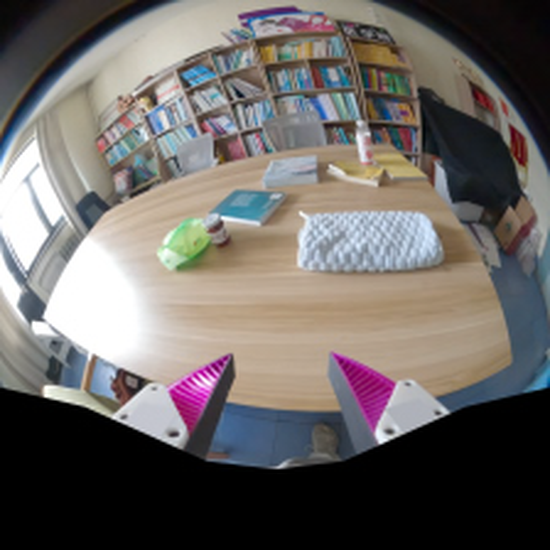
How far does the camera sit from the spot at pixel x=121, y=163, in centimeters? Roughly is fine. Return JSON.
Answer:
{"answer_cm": 209}
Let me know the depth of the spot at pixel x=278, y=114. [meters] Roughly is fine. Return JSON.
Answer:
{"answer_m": 1.62}
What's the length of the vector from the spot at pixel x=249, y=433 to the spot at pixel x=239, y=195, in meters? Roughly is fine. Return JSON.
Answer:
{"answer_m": 1.23}
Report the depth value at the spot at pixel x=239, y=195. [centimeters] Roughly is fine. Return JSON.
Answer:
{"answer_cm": 78}
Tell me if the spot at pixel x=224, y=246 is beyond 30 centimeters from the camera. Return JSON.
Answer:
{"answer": true}
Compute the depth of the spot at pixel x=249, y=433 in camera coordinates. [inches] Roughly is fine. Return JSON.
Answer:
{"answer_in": 38}
